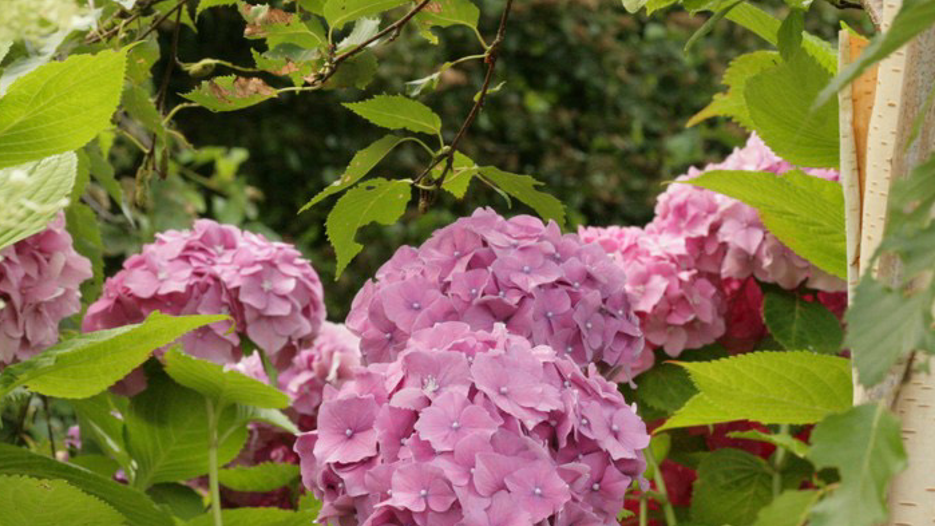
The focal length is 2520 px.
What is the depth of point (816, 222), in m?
1.479
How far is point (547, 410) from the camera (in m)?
1.308
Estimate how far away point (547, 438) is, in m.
1.321
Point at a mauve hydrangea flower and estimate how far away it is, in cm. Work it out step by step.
Pixel: (476, 459)
Endpoints: (298, 449), (641, 466)
Apparent span = √((641 - 298)² + (466 - 449)²) = 343 px
Actual span ≈ 17.9 cm
Depth = focal length · actual span / apparent span = 2520 · 17.9 / 343 = 131.5 cm
